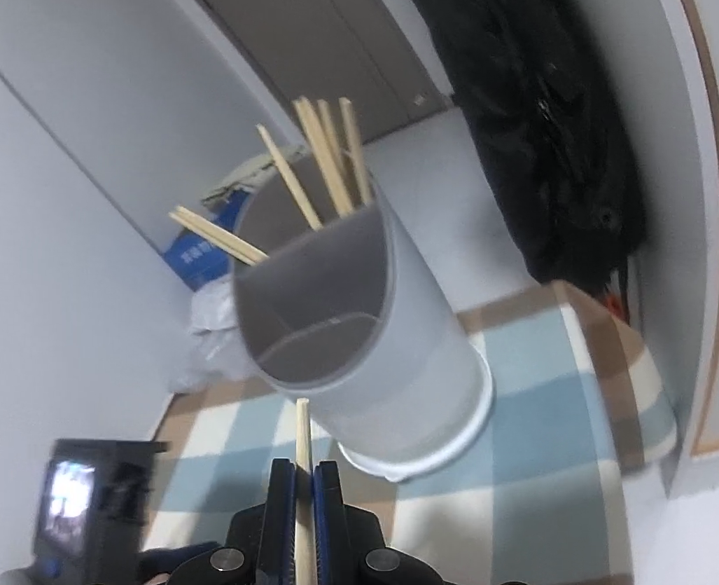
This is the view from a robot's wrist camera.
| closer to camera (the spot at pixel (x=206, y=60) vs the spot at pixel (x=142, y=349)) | the spot at pixel (x=142, y=349) |
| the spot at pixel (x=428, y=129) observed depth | 210.6 centimetres |
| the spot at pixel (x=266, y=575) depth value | 6.3 centimetres |
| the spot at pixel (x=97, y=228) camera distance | 117.3 centimetres |
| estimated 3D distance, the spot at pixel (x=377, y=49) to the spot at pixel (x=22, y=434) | 233.0 centimetres |
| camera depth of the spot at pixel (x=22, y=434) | 78.5 centimetres |
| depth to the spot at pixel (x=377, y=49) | 210.0 centimetres |
